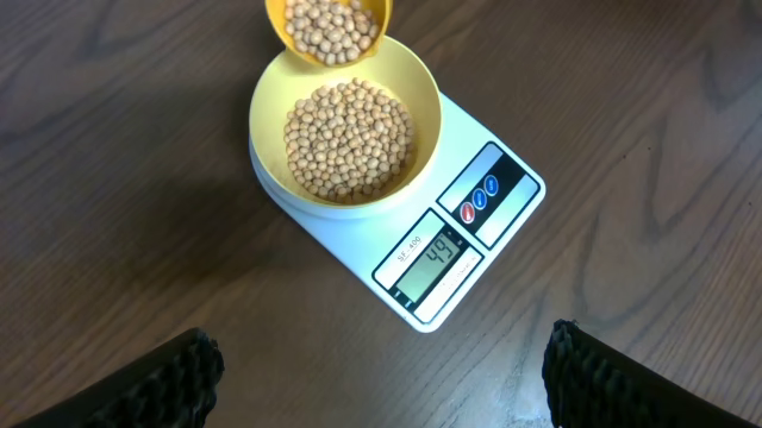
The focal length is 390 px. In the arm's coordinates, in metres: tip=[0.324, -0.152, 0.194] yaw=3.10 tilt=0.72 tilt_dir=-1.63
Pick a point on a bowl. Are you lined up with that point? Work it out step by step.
Bowl: at (268, 142)
Where the gripper would land if it went straight down: (379, 330)
Error right in the picture ≈ -0.074 m
Error up in the picture ≈ 0.118 m
Picture right, in the arm's axes = (cos(yaw), sin(yaw)) = (cos(3.10), sin(3.10)) = (-0.999, 0.042)
Picture up, in the arm's axes = (-sin(yaw), cos(yaw)) = (-0.042, -0.999)
Move = error right · picture right + error up · picture up = -0.074 · (-0.999, 0.042) + 0.118 · (-0.042, -0.999) = (0.069, -0.121) m
Goal = tip + move = (0.324, -0.152) + (0.069, -0.121) = (0.393, -0.273) m
Distance to move = √(0.069² + (-0.121)²) = 0.139 m
Lined up (within 0.02 m)? 0.139 ≥ 0.02, so no
